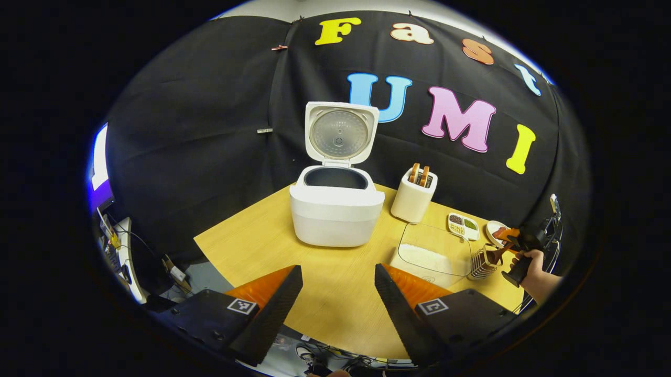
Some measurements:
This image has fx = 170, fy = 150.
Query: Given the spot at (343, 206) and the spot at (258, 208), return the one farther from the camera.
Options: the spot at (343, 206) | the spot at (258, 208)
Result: the spot at (258, 208)
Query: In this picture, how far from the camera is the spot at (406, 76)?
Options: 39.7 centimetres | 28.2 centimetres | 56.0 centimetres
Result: 56.0 centimetres
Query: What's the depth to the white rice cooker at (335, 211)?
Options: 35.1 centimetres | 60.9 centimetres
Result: 35.1 centimetres
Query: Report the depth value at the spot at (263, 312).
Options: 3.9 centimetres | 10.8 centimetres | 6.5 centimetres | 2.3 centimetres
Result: 6.5 centimetres
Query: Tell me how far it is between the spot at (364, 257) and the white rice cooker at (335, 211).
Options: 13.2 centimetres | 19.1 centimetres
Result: 19.1 centimetres
